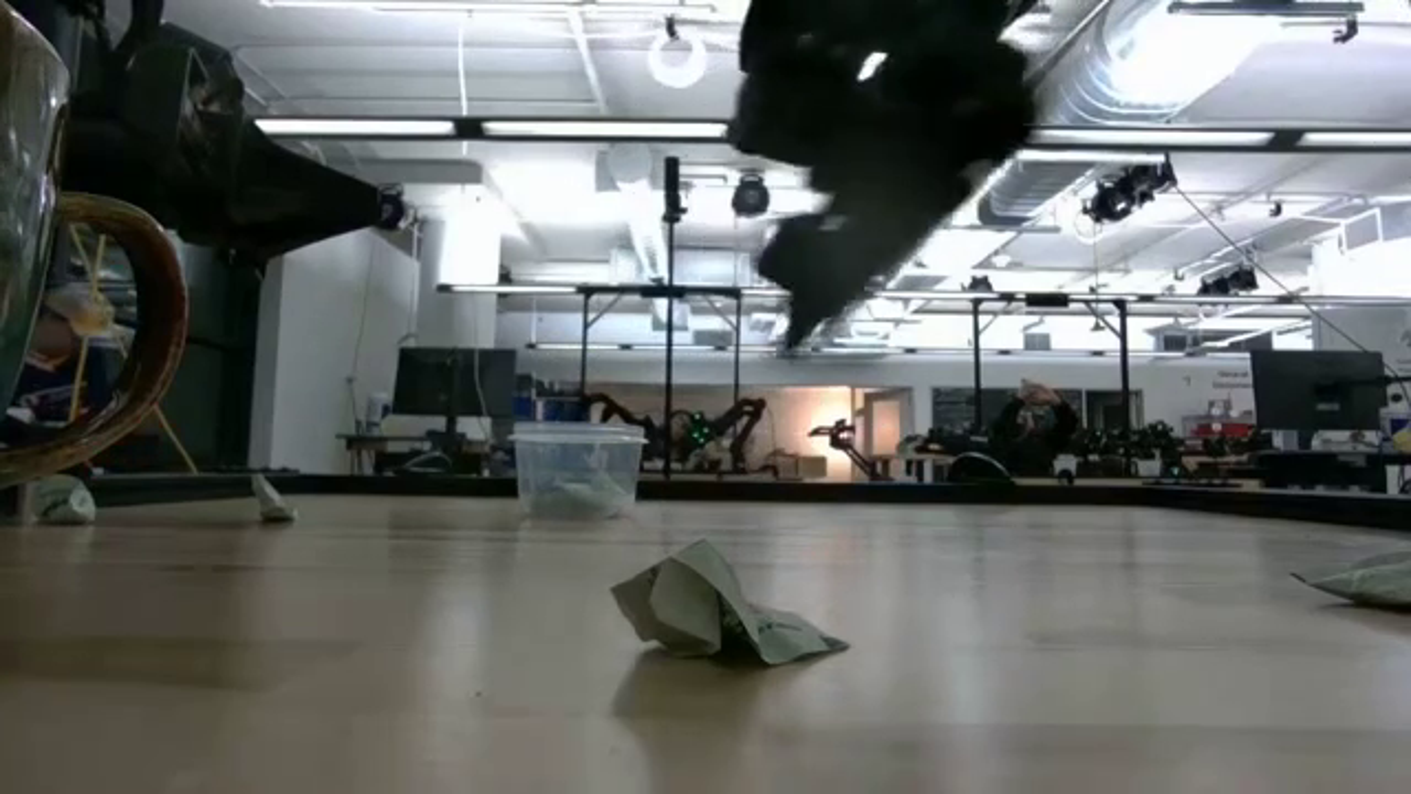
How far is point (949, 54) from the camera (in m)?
0.275
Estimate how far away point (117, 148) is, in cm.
37.0
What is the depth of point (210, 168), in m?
0.365
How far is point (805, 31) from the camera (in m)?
0.330
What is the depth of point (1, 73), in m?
0.365
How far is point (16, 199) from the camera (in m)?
0.366
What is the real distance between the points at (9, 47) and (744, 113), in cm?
37.0
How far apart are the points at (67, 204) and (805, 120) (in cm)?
37.8
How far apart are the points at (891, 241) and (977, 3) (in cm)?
18.5
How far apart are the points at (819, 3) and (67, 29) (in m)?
0.404
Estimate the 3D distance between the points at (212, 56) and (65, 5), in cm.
7.4
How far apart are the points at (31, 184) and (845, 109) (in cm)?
40.9
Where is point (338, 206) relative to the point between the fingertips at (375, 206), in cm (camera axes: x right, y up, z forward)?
-1.0, -0.7, -2.5
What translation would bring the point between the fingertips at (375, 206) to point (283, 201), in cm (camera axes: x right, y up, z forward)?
-2.9, -1.0, -4.7
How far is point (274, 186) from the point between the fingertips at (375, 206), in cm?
5.7
